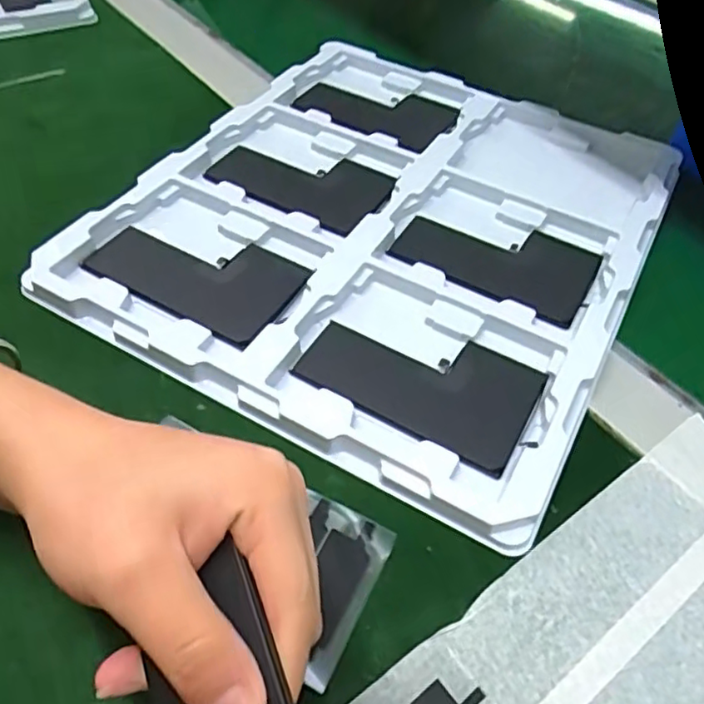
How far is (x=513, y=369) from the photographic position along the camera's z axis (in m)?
0.311

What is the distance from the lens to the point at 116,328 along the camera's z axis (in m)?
0.308

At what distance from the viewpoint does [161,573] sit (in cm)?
15.4

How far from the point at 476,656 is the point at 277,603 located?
101 mm

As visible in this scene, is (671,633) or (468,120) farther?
(468,120)

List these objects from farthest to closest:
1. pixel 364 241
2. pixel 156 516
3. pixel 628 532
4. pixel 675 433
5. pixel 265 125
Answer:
pixel 265 125, pixel 364 241, pixel 675 433, pixel 628 532, pixel 156 516

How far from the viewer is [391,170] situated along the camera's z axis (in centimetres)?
40.4

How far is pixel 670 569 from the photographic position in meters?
0.255

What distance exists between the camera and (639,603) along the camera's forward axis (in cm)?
24.5

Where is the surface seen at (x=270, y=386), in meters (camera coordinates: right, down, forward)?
(-0.037, 0.016, 0.284)

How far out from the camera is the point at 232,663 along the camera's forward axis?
152 mm

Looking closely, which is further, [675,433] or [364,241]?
[364,241]

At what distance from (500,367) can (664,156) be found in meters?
0.220

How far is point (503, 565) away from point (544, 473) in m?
0.045

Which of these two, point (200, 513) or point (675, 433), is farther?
point (675, 433)

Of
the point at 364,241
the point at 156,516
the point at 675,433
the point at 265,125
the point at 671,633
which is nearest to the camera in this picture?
the point at 156,516

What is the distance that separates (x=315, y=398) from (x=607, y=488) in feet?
0.447

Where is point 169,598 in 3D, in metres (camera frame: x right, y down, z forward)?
(-0.045, 0.060, 0.153)

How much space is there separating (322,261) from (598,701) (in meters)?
0.238

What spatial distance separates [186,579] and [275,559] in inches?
0.94

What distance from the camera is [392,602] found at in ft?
0.783

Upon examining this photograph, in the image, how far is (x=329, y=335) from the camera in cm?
31.7

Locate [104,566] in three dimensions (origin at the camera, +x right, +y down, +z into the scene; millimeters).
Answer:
(-61, 52, 153)
